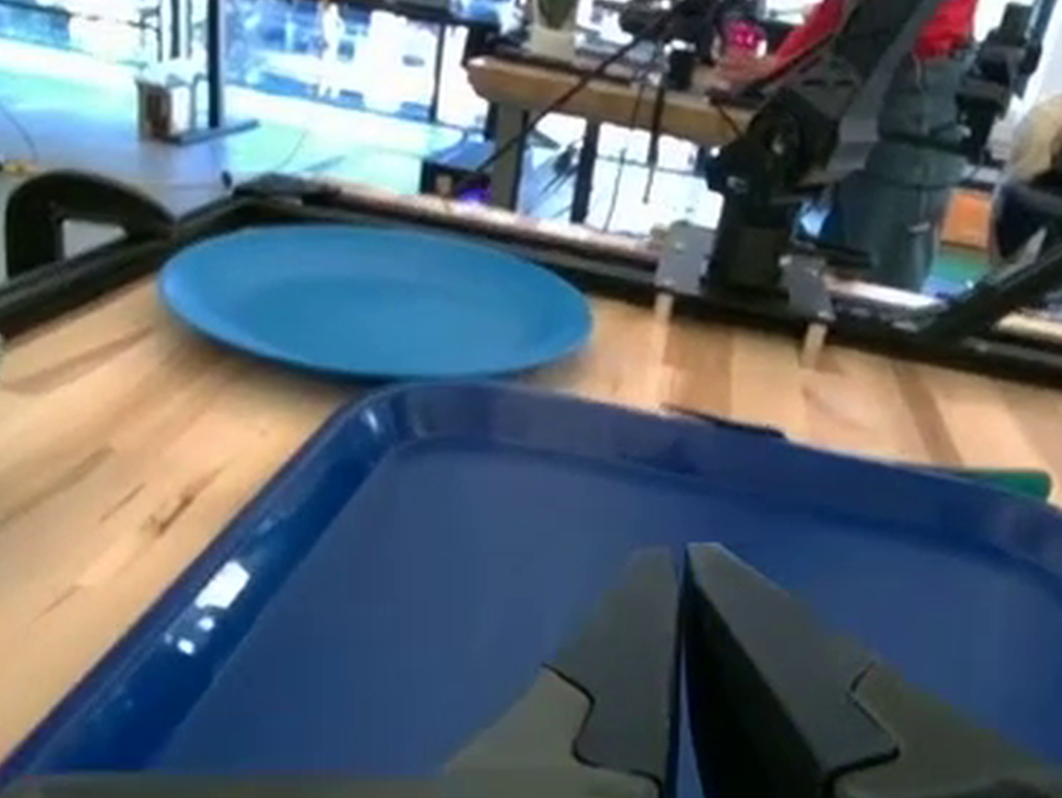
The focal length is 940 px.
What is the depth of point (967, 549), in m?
0.432
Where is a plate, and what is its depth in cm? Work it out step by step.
Position in the image: (338, 300)
Endpoints: (163, 292), (589, 313)
Size in pixels = sqrt((589 - 163)**2 + (313 - 292)**2) = 427 px
Actual size ~ 23.6 cm
Distance from the camera = focal length * actual size / size in pixels = 940 * 23.6 / 427 = 52.0 cm
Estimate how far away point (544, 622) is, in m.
0.334
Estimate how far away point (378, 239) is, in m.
0.637
